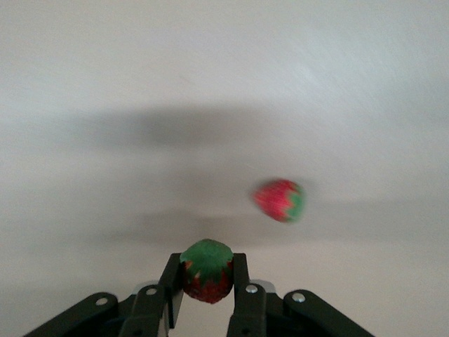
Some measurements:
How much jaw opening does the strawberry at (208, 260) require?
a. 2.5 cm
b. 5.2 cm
a. 2.5 cm

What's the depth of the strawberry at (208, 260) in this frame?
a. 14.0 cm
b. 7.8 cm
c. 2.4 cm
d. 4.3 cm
a. 14.0 cm

